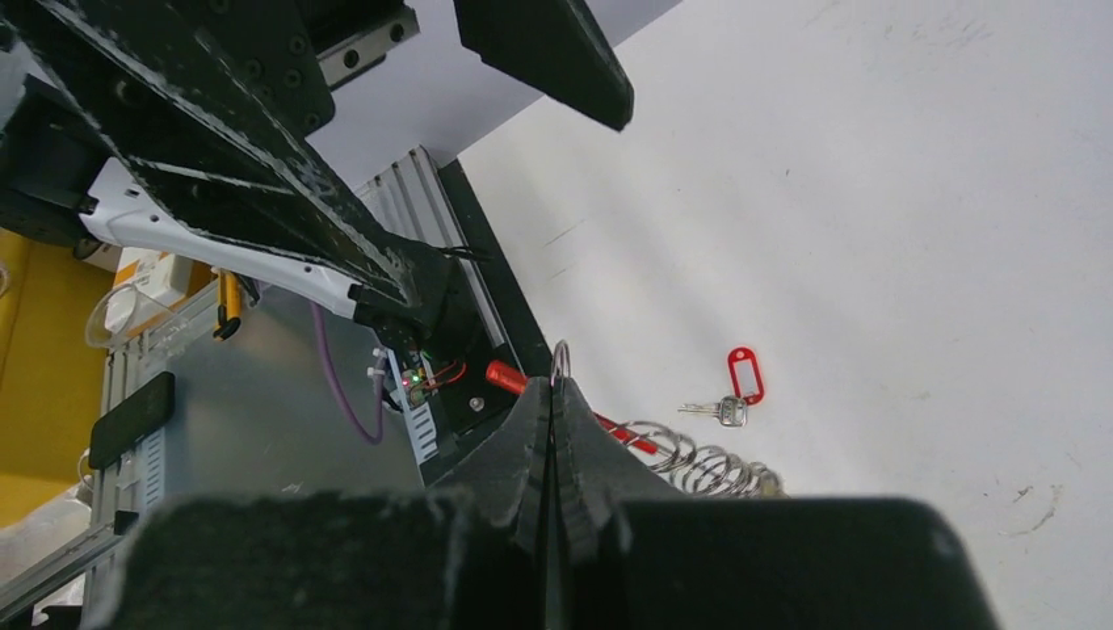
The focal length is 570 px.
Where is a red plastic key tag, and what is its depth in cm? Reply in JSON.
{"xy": [739, 360], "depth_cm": 46.0}
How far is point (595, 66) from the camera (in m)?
0.17
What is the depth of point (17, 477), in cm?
174.2
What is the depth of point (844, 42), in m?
0.56
